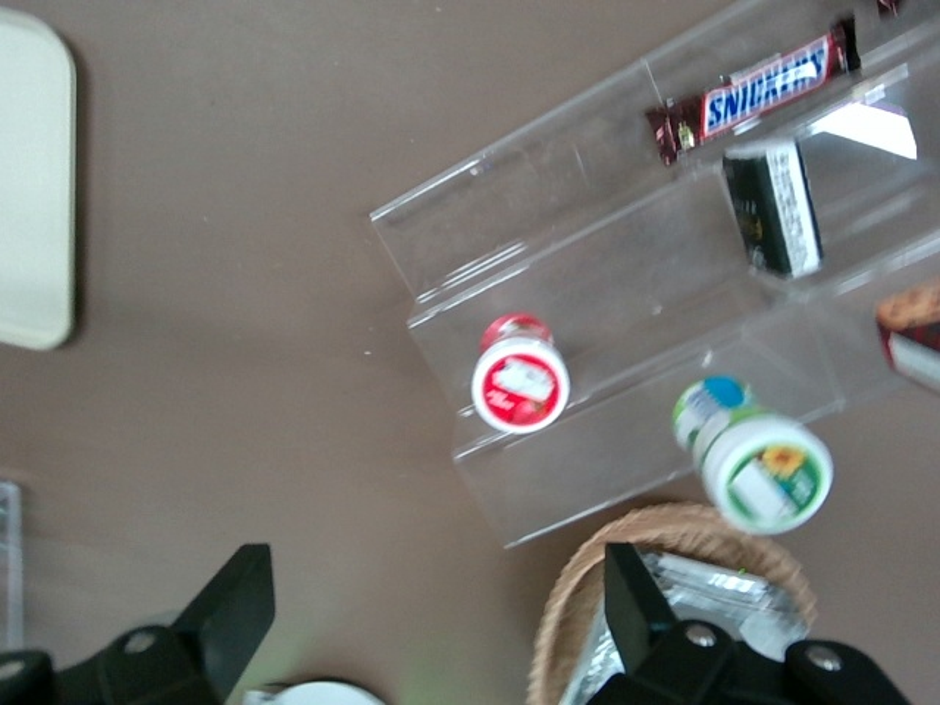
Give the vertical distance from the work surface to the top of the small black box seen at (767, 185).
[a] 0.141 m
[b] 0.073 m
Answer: a
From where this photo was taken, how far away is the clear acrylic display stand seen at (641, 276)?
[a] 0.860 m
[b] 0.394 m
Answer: b
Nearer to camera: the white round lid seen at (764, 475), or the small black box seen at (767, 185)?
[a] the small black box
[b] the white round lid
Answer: b
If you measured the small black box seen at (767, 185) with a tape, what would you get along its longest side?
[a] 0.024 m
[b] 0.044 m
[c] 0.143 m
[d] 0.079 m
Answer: d
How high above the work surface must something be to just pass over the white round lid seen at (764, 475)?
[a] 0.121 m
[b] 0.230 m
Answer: b
